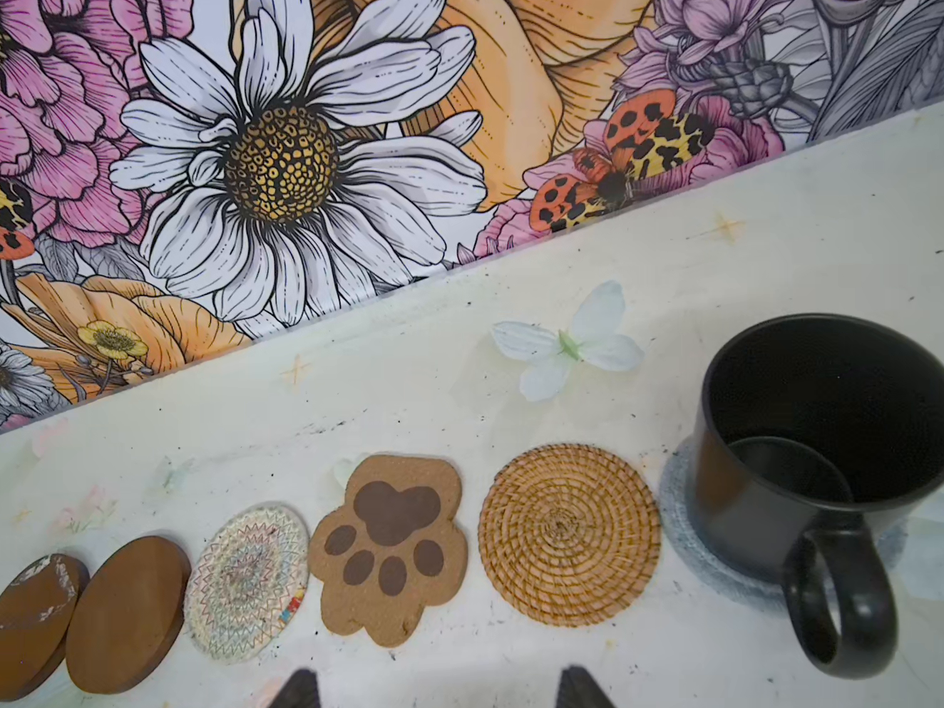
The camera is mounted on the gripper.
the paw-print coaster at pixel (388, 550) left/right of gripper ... left
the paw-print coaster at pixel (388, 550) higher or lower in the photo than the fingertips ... higher
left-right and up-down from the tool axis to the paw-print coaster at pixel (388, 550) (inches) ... left 1.1, then down 5.1
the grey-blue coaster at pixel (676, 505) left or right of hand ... right
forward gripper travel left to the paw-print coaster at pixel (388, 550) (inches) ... 7.5
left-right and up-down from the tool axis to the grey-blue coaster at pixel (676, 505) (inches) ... right 5.5, then down 3.0
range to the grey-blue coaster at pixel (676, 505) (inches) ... 10.8
